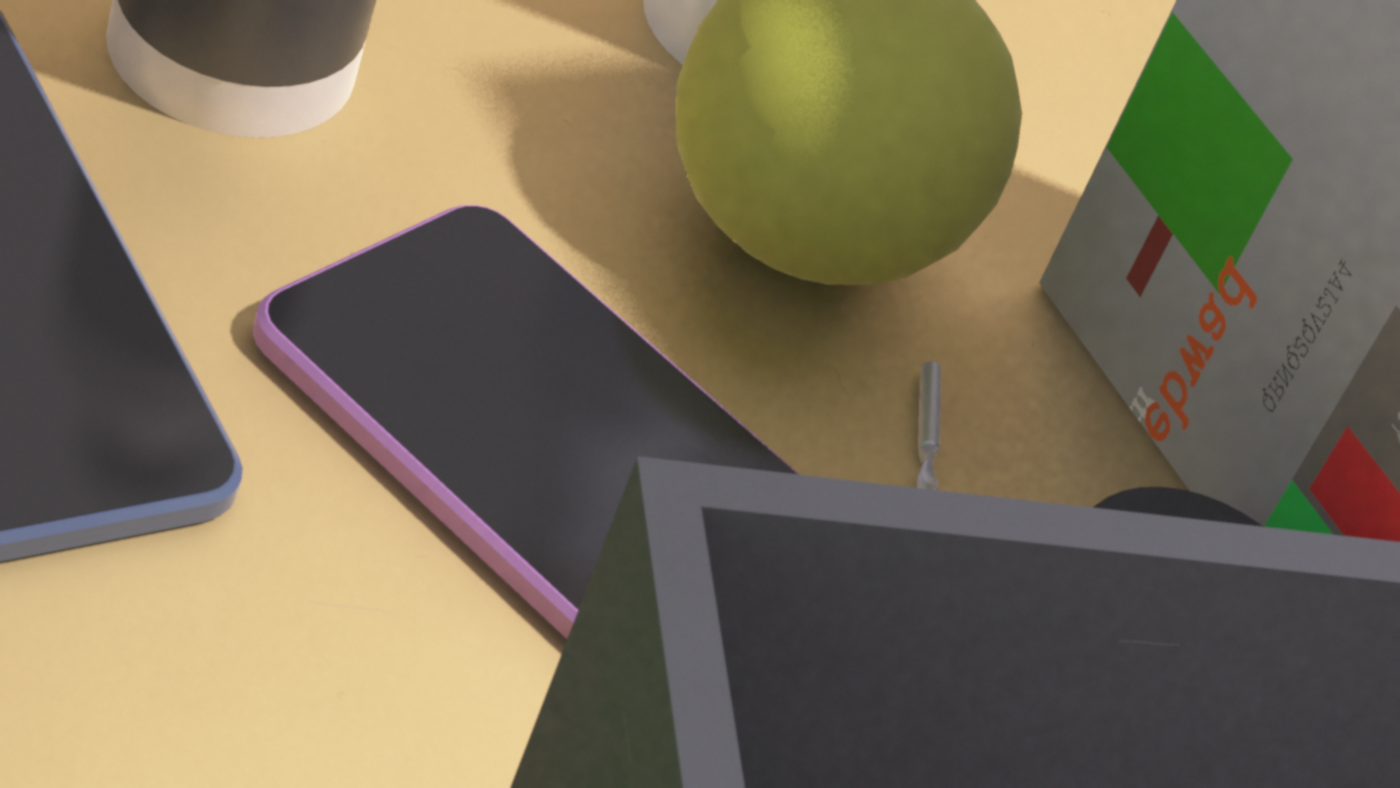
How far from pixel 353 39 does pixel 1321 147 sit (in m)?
0.215

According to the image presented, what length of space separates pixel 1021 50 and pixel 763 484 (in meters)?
0.343

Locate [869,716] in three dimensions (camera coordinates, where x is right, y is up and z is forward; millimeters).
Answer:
(29, -55, 523)

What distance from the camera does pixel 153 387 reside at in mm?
621

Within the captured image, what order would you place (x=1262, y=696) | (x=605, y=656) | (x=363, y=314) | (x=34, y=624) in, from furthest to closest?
1. (x=363, y=314)
2. (x=34, y=624)
3. (x=1262, y=696)
4. (x=605, y=656)

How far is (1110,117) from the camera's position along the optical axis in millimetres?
795

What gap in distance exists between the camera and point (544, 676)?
1.993ft

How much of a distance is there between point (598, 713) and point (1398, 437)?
223mm

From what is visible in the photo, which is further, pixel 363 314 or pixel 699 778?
pixel 363 314

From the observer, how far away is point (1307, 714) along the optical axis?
53.7cm

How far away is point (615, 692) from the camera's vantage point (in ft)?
1.575

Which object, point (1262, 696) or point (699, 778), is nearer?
point (699, 778)

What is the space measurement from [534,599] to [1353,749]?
0.544 feet

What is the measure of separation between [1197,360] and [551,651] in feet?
0.562

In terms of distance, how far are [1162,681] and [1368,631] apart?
0.036m

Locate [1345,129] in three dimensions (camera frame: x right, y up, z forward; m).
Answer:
(0.134, 0.055, 0.639)

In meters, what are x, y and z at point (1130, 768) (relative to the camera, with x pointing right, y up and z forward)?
(0.076, -0.066, 0.542)

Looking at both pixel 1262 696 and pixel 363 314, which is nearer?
pixel 1262 696

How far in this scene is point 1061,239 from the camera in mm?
727

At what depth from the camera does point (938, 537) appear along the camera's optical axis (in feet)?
1.613

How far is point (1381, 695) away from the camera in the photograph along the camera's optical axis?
1.756 ft

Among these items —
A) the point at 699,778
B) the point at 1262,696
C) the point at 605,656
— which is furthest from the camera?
the point at 1262,696

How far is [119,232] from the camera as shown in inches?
25.69
